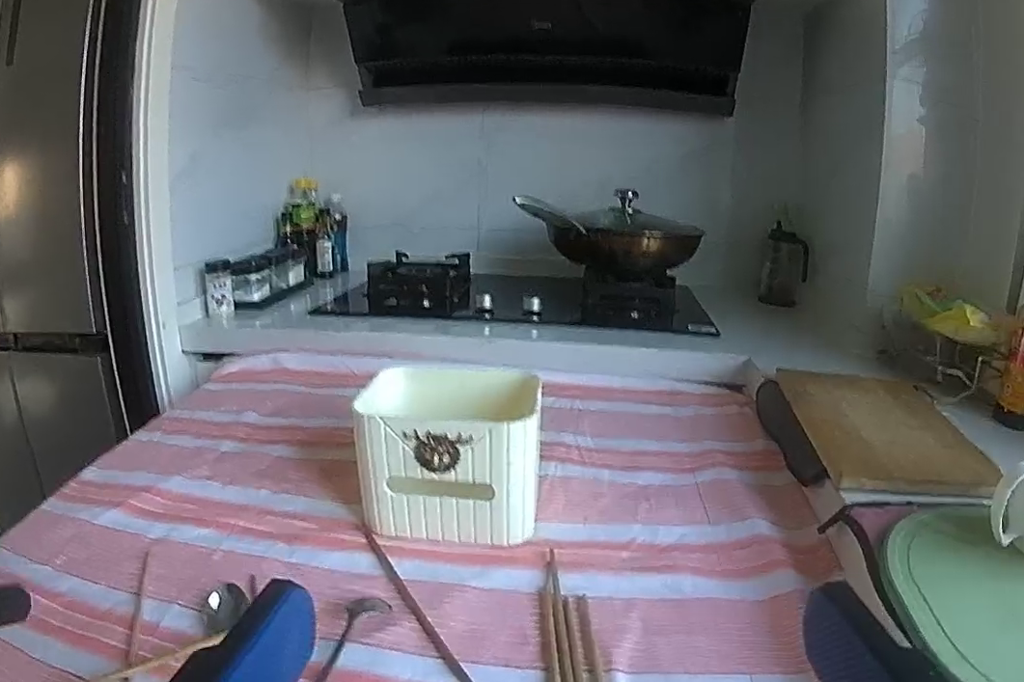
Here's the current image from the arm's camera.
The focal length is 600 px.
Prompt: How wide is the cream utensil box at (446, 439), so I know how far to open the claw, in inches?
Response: Approximately 6.3 in

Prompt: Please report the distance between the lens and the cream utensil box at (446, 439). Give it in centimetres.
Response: Approximately 48.7 cm

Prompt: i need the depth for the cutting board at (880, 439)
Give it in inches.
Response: Approximately 23.1 in

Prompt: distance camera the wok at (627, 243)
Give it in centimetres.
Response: Approximately 104.8 cm

